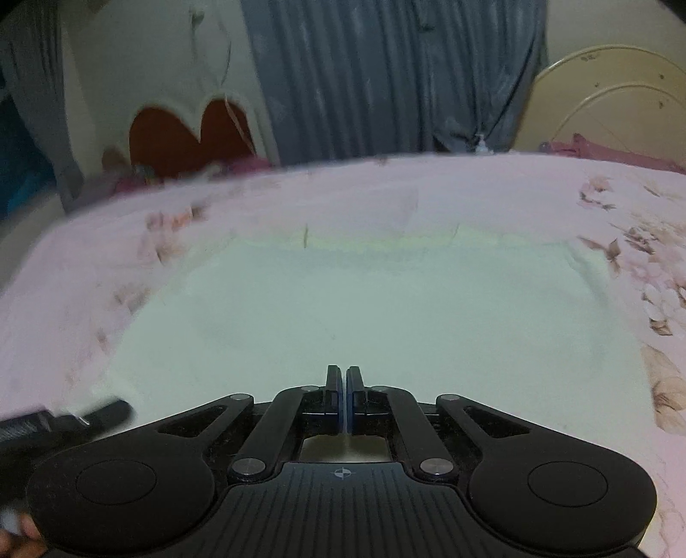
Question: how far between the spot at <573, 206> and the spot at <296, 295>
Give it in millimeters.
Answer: I get 304 mm.

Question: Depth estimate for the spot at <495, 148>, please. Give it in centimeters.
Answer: Looks like 115.8 cm.

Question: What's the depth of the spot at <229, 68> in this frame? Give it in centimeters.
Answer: Around 124.1 cm.

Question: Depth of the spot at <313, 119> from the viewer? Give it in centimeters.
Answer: 130.8 cm or so.

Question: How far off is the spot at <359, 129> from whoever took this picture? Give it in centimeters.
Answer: About 131.2 cm from the camera.

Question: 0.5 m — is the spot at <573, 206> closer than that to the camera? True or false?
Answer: True.

